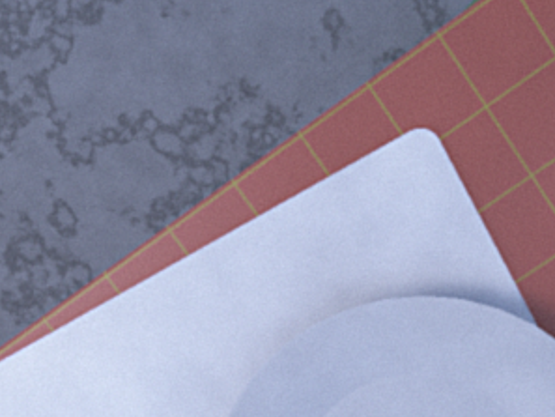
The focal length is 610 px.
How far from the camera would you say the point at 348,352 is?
357 millimetres

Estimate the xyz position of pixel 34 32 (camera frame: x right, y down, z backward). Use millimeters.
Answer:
(-467, -339, -1256)

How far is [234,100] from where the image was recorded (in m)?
1.228

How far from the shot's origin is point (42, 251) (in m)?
1.300

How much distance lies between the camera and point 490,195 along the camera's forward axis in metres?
0.355

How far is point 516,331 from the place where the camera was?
1.107ft

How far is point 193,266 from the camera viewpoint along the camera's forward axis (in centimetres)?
37.5

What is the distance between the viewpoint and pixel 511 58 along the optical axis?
34.6 cm

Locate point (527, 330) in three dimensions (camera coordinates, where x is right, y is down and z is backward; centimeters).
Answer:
(14.3, 6.9, -33.5)

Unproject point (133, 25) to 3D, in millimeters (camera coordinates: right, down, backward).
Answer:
(-275, -353, -1234)

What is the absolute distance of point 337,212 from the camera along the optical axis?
1.192ft

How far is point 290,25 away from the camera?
1.203 metres
